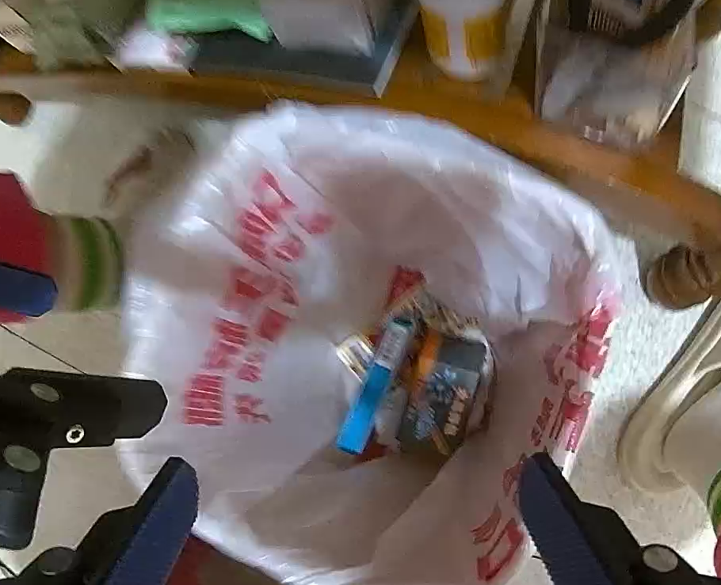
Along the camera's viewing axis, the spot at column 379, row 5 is 25.8 centimetres out.
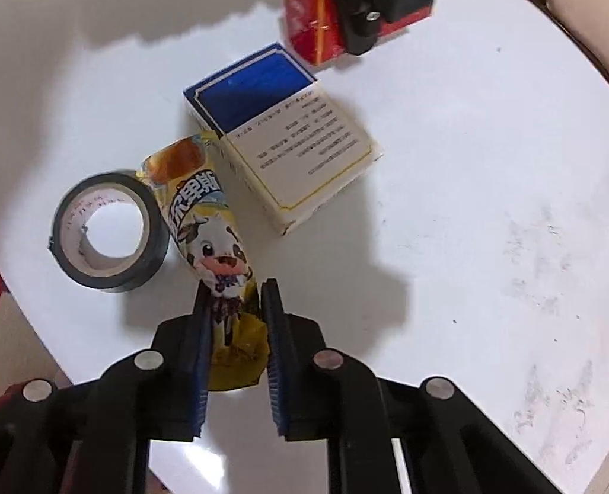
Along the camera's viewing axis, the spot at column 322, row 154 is 15.5 centimetres out.
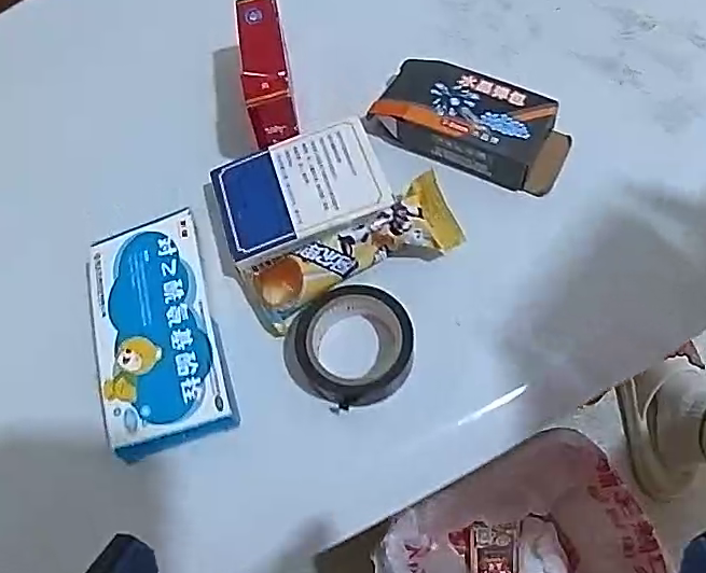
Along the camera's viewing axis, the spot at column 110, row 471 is 29.6 centimetres out.
